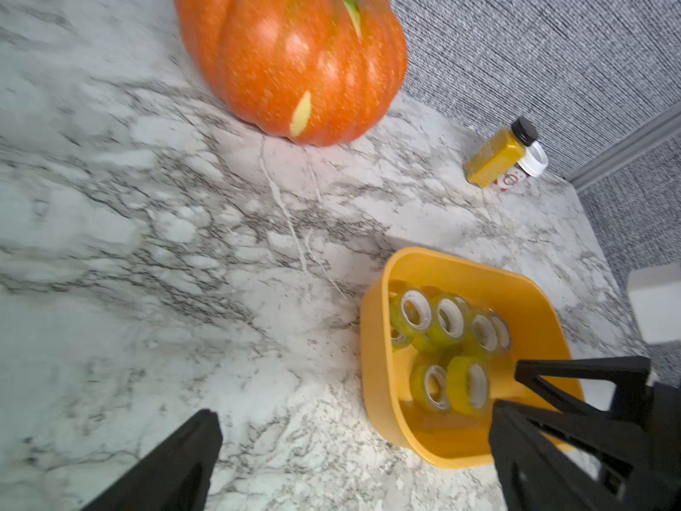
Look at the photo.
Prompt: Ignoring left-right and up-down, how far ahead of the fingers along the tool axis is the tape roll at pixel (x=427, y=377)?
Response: 13.0 centimetres

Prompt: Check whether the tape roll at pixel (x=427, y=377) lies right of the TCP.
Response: Yes

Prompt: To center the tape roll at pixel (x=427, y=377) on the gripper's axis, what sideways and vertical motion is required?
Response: Right by 7.3 centimetres, down by 12.3 centimetres

